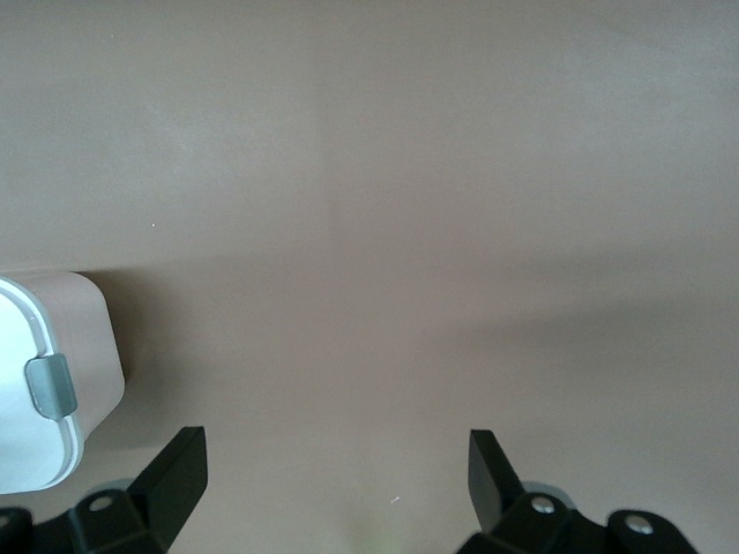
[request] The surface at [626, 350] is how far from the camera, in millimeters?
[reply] 581 mm
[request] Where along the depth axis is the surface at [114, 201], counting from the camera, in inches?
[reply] 21.8 in
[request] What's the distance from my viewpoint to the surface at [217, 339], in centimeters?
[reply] 59.2 cm
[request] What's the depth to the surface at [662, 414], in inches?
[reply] 23.6 in
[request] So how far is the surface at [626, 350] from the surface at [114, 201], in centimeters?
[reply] 68.2 cm
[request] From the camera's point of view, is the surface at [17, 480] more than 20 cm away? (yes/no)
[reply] yes
